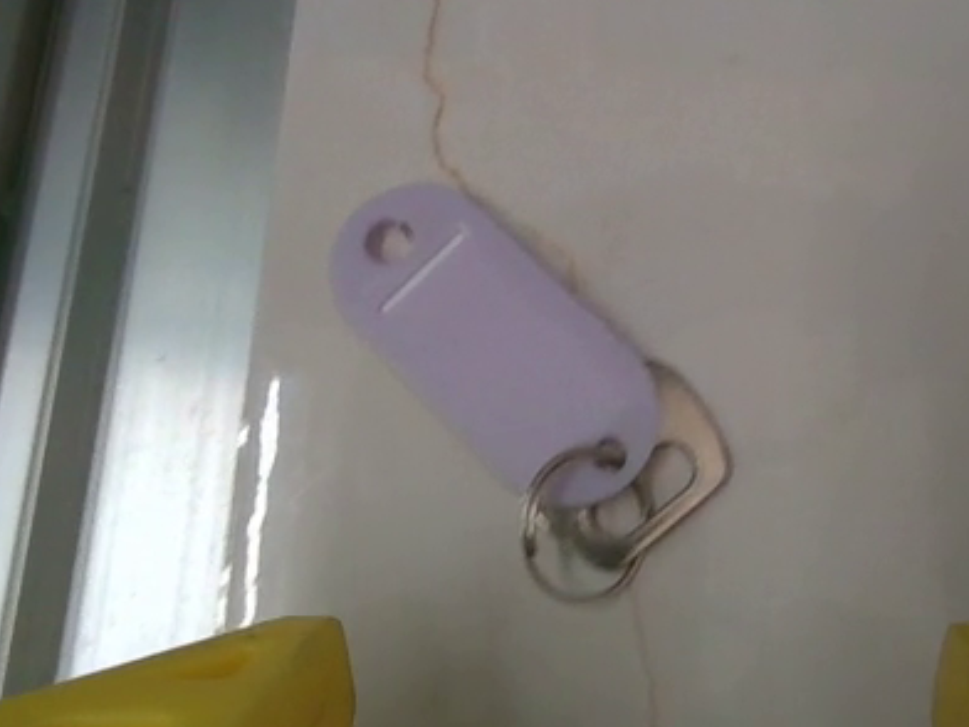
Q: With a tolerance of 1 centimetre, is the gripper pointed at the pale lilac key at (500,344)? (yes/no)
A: No
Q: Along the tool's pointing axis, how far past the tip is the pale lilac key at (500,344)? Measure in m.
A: 0.041 metres
